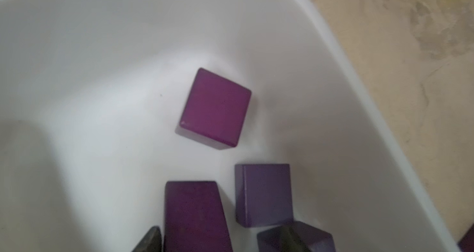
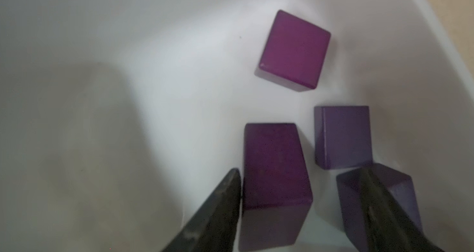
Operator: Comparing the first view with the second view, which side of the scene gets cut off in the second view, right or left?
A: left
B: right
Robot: B
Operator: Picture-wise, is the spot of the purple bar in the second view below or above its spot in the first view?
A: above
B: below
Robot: A
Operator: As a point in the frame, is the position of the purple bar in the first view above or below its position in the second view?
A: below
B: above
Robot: A
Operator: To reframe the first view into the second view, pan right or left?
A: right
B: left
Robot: B
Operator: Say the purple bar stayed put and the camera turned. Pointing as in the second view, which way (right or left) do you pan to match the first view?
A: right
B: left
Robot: A
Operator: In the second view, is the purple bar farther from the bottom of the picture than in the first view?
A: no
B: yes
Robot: B
